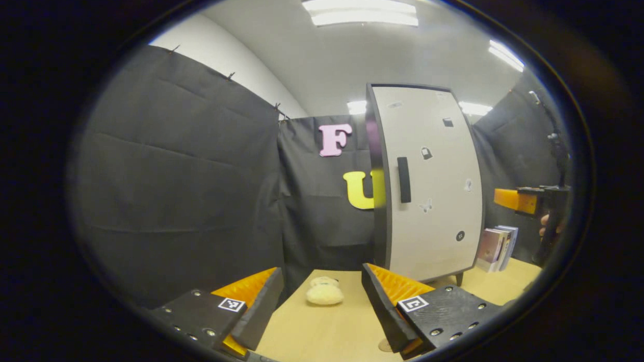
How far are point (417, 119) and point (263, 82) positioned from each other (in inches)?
68.18

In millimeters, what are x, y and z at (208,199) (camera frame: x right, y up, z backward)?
(-481, -89, -580)

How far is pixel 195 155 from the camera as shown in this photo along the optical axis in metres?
0.536

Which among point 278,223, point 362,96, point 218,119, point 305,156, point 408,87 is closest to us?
point 408,87

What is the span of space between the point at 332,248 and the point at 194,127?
1.033 meters

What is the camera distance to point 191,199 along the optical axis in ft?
1.634

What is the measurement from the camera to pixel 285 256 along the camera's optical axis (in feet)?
3.186

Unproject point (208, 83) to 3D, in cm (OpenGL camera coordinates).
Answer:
(-58.2, 57.0, -55.6)

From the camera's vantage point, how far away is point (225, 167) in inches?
27.56

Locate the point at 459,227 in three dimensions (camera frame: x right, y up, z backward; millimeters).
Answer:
(433, -165, -372)

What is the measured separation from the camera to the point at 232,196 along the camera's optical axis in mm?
713

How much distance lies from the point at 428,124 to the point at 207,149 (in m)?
0.870

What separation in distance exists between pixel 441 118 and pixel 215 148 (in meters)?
0.932

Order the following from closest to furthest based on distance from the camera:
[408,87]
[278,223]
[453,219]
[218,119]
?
[453,219]
[408,87]
[218,119]
[278,223]

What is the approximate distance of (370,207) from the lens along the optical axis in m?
0.980

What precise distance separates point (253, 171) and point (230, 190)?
0.728ft

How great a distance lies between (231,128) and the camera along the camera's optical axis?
74.6 cm

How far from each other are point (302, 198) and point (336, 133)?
2.041 feet

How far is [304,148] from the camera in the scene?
118.3 cm

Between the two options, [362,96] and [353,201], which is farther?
[362,96]

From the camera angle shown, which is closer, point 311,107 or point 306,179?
point 306,179

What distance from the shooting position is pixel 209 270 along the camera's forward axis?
1.563 feet

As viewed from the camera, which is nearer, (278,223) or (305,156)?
(278,223)
